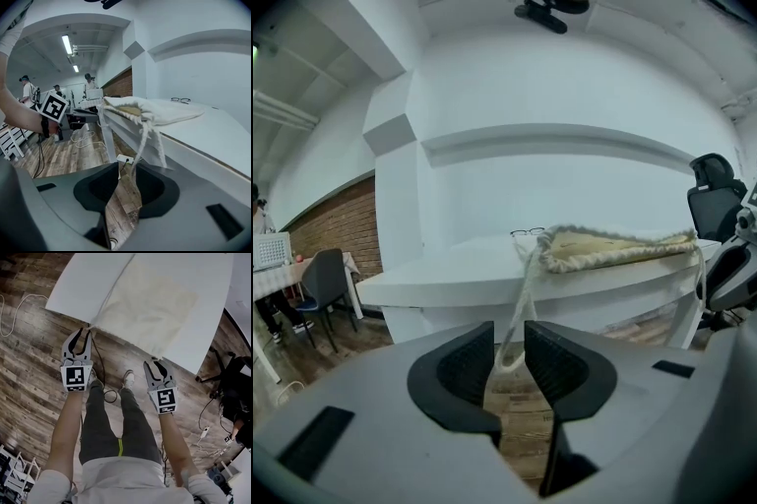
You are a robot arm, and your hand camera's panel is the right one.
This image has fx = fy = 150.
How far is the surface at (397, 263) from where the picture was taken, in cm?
96.7 centimetres
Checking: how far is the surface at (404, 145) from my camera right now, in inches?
32.1 inches
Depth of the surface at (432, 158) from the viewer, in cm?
99.4 centimetres
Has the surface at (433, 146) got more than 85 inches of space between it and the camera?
no
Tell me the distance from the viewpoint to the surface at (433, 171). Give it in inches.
40.0 inches
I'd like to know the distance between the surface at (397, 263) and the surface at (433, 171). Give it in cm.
75.6 centimetres
